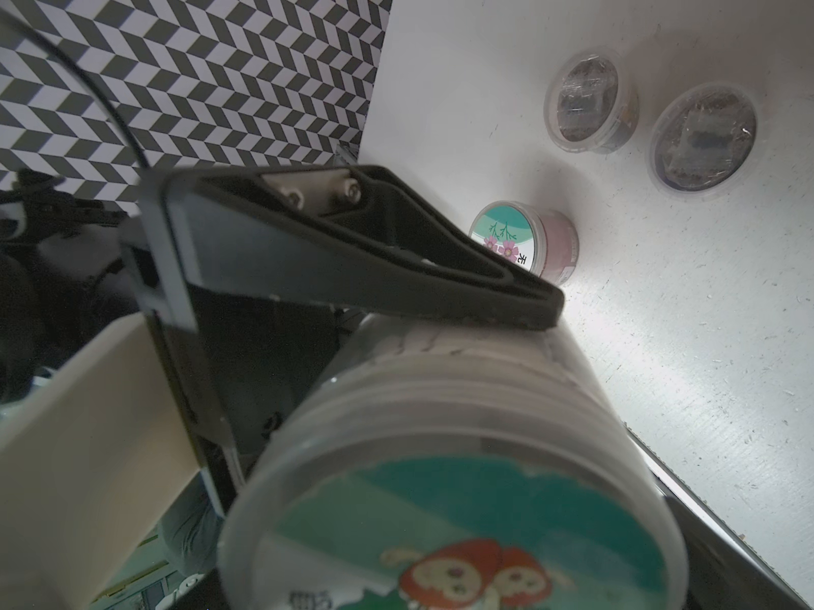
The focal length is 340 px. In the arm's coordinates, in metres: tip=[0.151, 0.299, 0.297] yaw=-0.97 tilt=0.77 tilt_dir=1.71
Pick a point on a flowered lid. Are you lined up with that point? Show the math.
Flowered lid: at (500, 230)
Going straight down, the gripper lands at: (669, 344)
Error right in the image ~ -0.122 m
Error up in the image ~ 0.093 m
Image right, in the arm's axes = (cos(yaw), sin(yaw)) = (cos(-0.97), sin(-0.97)) = (0.565, -0.825)
Image up, in the arm's axes = (-sin(yaw), cos(yaw)) = (0.825, 0.565)
Move = error right * image right + error up * image up = -0.122 * (0.565, -0.825) + 0.093 * (0.825, 0.565) = (0.008, 0.153) m
New position = tip + move = (0.151, 0.299) + (0.008, 0.153) = (0.159, 0.452) m
Length of the move = sqrt(0.008**2 + 0.153**2) = 0.153 m
Lined up (within 0.02 m)? 0.153 >= 0.02, so no
